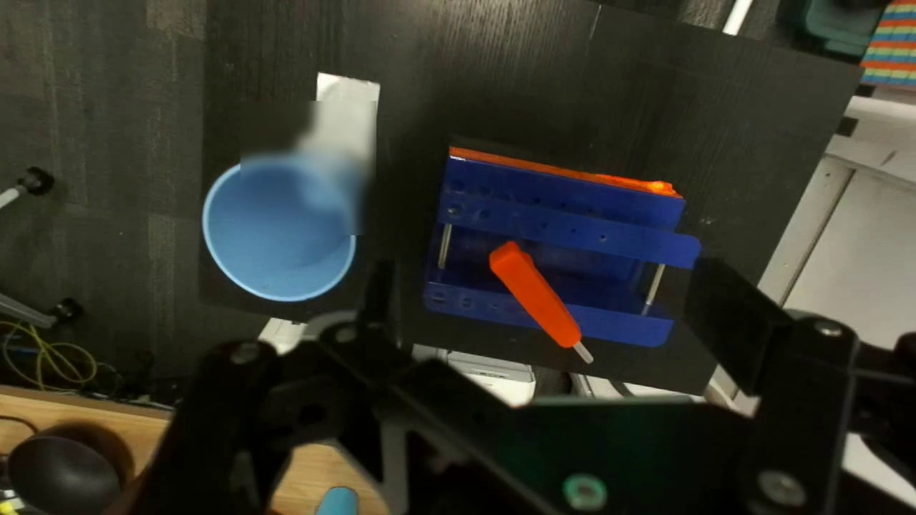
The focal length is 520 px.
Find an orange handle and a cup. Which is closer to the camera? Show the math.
Orange handle: pixel (513, 269), depth ≈ 28.2 cm
Cup: pixel (281, 204), depth ≈ 39.7 cm
Depths: 28.2 < 39.7
Closer to the camera: orange handle
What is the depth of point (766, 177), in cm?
43.3
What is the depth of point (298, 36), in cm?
39.0
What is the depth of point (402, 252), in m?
0.457
